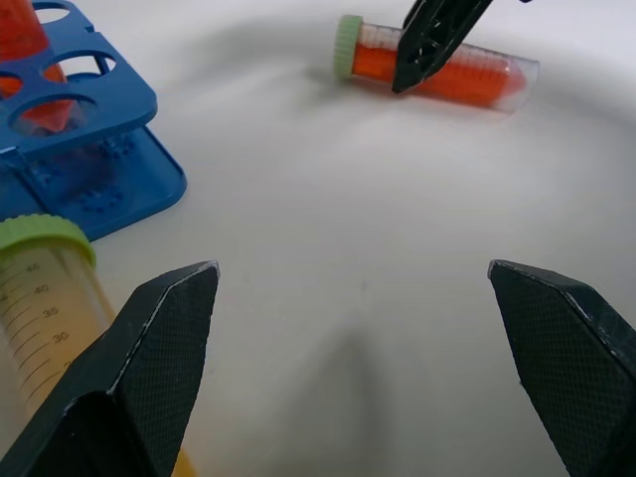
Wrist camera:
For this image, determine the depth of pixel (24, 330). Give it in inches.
The range from the camera to pixel (24, 330) is 4.3 in.
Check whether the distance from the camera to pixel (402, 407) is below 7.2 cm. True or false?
False
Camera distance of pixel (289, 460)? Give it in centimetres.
Measured from the camera, pixel (289, 460) is 11.0 cm away.
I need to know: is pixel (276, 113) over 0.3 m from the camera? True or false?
False
